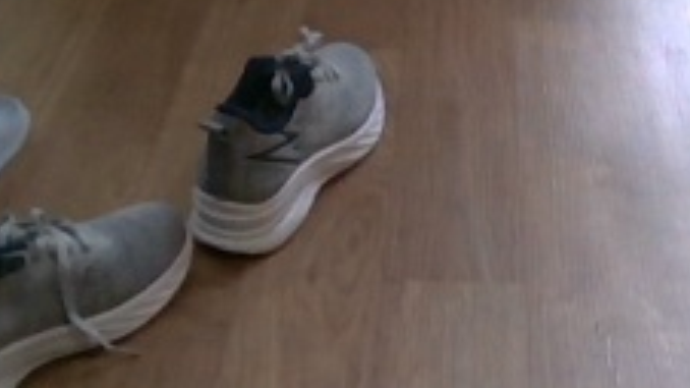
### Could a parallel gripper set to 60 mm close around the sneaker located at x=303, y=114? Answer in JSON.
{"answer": false}

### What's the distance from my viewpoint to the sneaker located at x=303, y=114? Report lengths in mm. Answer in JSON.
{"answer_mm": 925}

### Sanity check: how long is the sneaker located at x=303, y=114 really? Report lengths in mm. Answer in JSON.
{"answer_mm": 199}

